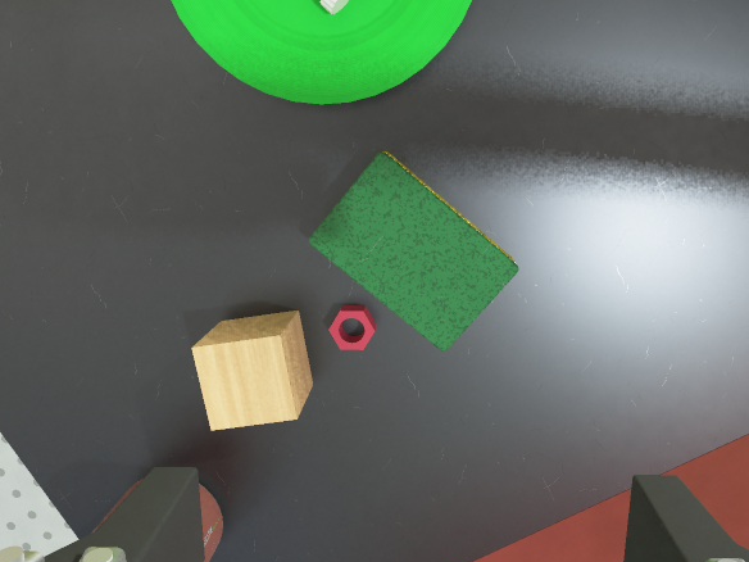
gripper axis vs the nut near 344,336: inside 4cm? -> No.
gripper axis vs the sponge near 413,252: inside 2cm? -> Yes.
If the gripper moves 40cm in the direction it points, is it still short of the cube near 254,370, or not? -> No.
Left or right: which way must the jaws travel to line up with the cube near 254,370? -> Going by the photo, left.
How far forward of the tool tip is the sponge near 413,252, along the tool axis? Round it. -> 24cm along the approach axis.
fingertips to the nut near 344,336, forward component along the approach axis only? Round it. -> About 26cm.
